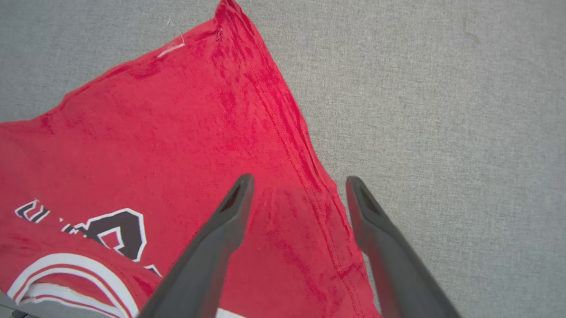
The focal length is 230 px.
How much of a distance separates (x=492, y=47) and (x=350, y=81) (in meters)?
0.138

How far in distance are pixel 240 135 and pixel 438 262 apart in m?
0.199

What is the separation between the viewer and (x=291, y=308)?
0.189 m

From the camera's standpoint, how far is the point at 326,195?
0.629 ft

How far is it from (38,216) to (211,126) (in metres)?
0.182

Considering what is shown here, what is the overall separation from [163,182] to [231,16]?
0.160m

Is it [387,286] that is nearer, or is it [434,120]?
[387,286]

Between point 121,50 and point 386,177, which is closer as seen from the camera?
point 386,177

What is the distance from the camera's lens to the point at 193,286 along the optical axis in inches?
2.31

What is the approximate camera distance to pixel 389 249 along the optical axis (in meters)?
0.069

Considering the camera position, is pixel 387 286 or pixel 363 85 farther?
pixel 363 85

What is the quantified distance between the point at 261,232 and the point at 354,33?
0.636ft

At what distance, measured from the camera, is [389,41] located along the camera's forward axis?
8.04 inches

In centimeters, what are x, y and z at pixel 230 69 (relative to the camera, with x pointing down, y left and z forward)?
(-8.0, 4.7, 20.8)

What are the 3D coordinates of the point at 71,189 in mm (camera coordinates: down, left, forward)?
(28, 192, 211)

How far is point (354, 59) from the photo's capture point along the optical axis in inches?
8.01

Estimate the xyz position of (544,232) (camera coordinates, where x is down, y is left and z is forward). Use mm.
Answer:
(64, -226, 183)

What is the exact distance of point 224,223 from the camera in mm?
77

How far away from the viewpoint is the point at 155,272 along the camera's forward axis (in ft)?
0.654

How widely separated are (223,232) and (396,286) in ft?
0.170

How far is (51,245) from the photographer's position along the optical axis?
0.693 ft
